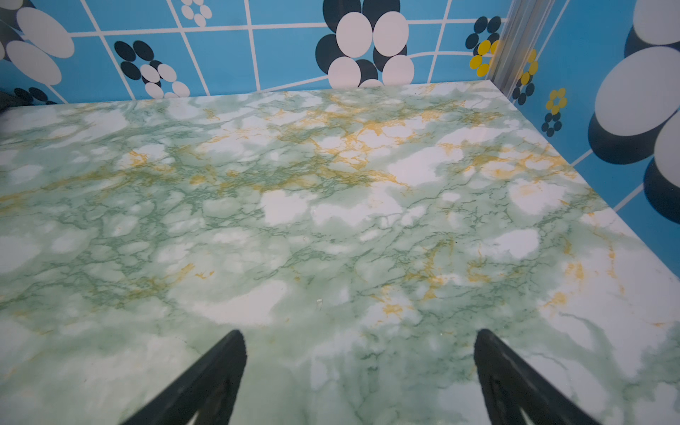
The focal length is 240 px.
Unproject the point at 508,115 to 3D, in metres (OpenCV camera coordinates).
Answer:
(0.199, -0.111, 0.316)

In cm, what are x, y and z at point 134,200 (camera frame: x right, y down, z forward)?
(-21.7, -0.4, 23.0)

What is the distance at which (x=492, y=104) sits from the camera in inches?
13.12

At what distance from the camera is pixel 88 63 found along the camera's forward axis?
0.354 m

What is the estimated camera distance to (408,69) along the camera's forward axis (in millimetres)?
401

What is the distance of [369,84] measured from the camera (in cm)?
41.2

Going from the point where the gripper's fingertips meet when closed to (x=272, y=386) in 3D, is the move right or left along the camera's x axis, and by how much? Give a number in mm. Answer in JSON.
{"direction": "left", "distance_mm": 50}

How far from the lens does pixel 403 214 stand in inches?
8.56

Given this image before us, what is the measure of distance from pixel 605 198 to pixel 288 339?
1.196 ft

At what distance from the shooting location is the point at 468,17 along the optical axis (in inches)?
14.04

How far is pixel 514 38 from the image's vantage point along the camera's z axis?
36.4cm

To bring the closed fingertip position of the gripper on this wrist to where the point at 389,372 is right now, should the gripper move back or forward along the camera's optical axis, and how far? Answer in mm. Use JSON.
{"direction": "forward", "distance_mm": 50}

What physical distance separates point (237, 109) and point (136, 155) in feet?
0.414

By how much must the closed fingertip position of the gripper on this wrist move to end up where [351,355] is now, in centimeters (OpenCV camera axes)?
(-0.3, 3.8, 5.5)

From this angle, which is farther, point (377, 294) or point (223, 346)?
point (377, 294)

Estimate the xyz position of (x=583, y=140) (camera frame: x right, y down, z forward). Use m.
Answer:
(0.281, -0.076, 0.298)

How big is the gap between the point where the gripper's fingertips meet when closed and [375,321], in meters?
0.073

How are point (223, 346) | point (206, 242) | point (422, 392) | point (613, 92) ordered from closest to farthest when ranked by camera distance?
point (223, 346) → point (422, 392) → point (206, 242) → point (613, 92)

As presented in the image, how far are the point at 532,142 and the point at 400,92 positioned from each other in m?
0.185

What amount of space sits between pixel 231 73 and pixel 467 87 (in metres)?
0.372

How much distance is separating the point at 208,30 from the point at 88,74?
0.204 metres

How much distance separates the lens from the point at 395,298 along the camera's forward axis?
17.1 cm

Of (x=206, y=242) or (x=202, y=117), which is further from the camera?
(x=202, y=117)

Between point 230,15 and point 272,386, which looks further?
point 230,15

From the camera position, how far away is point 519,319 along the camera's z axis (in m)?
0.162

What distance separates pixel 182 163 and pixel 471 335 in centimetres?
31.4

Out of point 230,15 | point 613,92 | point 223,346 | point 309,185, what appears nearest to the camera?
point 223,346
